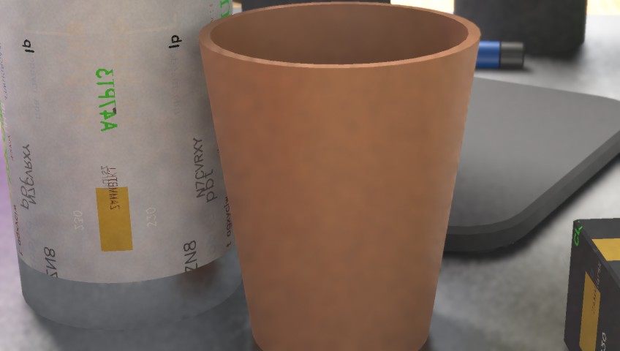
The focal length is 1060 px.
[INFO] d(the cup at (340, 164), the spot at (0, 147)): 0.245m.
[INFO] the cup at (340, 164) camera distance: 0.250m.
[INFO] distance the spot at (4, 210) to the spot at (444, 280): 0.165m.
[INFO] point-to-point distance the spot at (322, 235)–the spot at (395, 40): 0.070m.
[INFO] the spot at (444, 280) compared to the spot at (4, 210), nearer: The spot at (444, 280).
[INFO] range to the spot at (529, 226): 0.357m.
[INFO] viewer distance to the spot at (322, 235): 0.260m.
